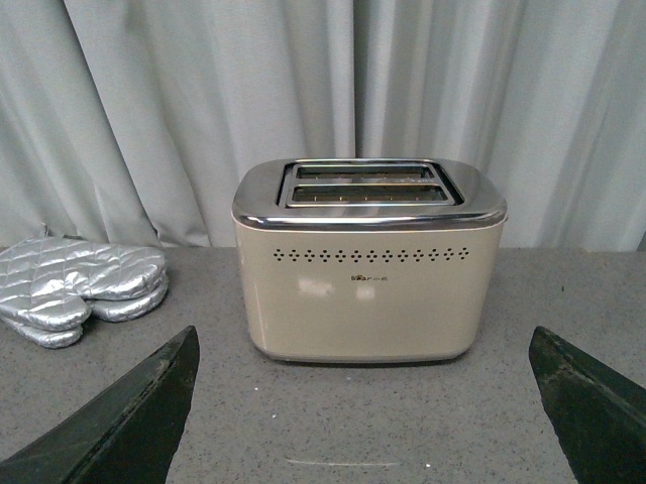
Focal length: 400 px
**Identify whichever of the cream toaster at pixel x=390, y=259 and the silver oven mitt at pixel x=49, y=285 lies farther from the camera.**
silver oven mitt

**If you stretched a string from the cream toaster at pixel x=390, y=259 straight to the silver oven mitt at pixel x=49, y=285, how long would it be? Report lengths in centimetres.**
42.8

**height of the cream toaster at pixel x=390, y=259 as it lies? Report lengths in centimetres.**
18.6

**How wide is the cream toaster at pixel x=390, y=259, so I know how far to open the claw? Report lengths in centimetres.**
22.8

